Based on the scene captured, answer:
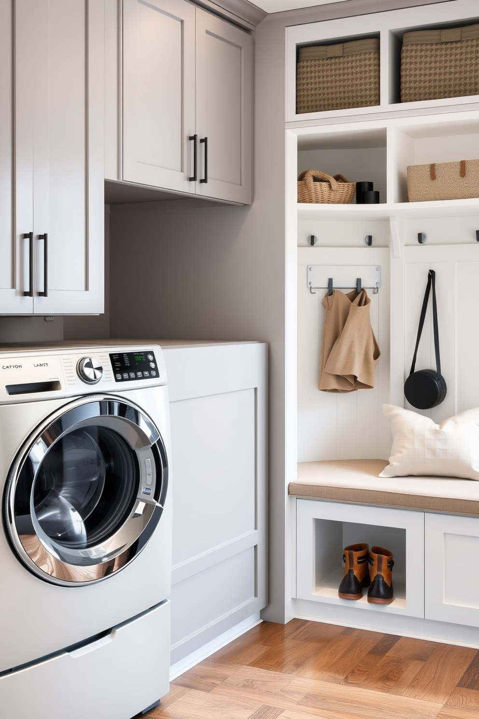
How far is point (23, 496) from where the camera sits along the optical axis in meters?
1.67

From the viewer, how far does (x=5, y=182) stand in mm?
1874

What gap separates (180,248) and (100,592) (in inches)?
61.3

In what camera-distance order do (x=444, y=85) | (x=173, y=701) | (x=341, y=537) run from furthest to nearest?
(x=341, y=537)
(x=444, y=85)
(x=173, y=701)

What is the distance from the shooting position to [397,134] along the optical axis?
284 centimetres

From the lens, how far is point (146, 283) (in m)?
3.11

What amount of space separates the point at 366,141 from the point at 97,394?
5.89 ft

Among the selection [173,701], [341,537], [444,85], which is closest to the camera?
[173,701]

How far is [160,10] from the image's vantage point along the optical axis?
7.79ft

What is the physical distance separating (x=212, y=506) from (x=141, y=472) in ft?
1.87

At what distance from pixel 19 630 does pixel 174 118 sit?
5.44 ft

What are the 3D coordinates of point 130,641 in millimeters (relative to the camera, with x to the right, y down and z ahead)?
(-302, 779, 2020)

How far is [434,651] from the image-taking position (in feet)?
8.57

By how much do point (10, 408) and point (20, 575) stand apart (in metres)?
0.39

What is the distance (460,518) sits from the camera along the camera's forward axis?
2.59m

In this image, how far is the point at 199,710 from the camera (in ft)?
7.21

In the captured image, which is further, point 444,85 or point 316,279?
point 316,279

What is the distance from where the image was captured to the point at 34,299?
6.46 feet

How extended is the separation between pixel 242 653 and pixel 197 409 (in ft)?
2.96

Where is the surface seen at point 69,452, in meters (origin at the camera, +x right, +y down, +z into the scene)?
(-0.43, 0.24, 1.85)

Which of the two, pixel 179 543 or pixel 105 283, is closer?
pixel 179 543

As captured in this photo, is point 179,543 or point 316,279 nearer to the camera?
point 179,543

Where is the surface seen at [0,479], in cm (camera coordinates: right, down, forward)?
(-53, 26, 162)
